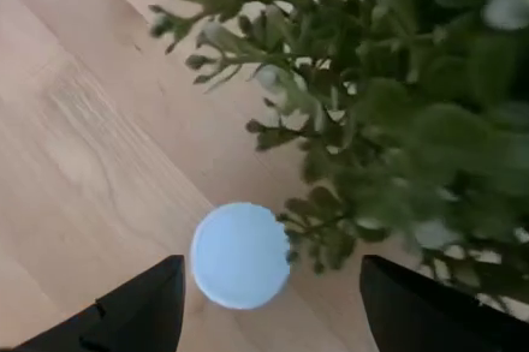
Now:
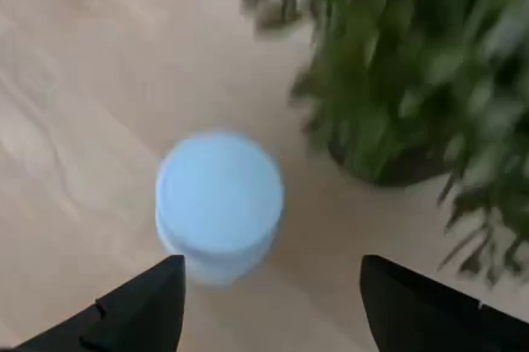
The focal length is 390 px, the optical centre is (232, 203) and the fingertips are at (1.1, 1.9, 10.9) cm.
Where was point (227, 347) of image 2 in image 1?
out of view
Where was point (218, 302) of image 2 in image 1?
[239, 318]
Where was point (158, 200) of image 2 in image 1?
[193, 246]
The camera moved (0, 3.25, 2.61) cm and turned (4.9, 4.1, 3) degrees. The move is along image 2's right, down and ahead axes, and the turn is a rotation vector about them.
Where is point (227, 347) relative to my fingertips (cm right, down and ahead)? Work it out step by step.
Same point in image 1: out of view, so can't triangulate
Depth ≈ 16.6 cm
Right of the camera = (x - centre x) * depth / focal length = (227 - 232) * 16.6 / 390 = -0.2 cm
Down from the camera = (y - centre y) * depth / focal length = (347 - 203) * 16.6 / 390 = 6.1 cm
Offset = (right, down, depth) - fingertips = (-0.2, 6.1, 16.6) - (1.1, 1.9, 10.9) = (-1.3, 4.2, 5.7) cm
Would closing now pinch that exact spot? no
